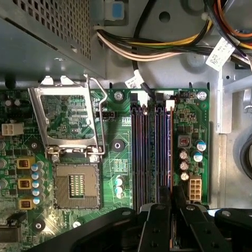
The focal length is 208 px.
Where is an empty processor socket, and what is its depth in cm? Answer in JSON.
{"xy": [78, 188], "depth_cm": 18.7}
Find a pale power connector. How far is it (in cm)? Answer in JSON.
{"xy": [194, 188], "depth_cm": 17.6}
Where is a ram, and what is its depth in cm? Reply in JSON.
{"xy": [170, 152], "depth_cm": 16.5}
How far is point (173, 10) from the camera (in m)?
0.185
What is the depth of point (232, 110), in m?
0.194
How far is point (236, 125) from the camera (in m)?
0.196
